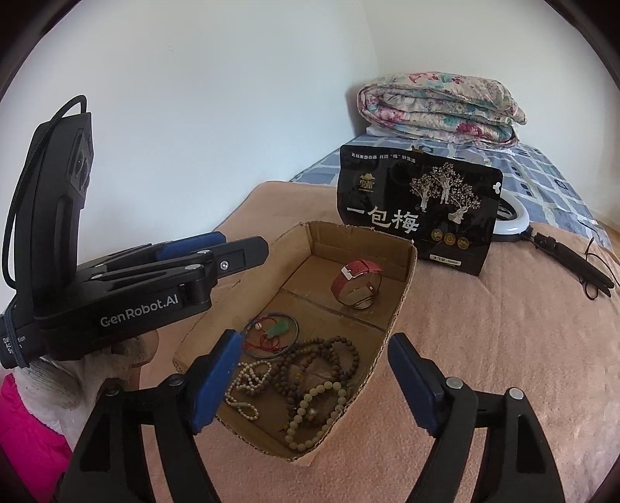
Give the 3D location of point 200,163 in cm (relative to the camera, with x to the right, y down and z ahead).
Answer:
(-23.6, -22.4, 43.1)

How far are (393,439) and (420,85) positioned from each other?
1.050m

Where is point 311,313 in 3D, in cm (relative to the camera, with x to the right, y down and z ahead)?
(0.0, 5.4, 28.8)

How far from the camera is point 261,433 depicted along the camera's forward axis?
0.181m

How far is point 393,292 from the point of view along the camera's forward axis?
0.285 metres

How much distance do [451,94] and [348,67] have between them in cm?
47.6

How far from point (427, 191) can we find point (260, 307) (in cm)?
26.6

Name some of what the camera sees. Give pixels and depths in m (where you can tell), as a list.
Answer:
- red watch [357, 284]: 0.251 m
- pale bead bracelet [314, 410]
- black snack bag [419, 209]: 0.293 m
- white pearl strand [243, 383]
- open cardboard box [403, 294]: 0.209 m

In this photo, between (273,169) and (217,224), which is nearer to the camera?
(217,224)

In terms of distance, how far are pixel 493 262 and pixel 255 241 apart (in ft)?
1.130

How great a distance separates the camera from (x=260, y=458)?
6.73 inches

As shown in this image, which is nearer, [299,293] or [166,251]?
[166,251]

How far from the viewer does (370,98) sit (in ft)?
2.601

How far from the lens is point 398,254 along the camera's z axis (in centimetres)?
28.1

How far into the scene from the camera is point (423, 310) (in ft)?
0.858

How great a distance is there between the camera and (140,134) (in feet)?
0.967

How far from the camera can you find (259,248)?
0.477ft

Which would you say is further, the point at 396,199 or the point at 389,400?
the point at 396,199
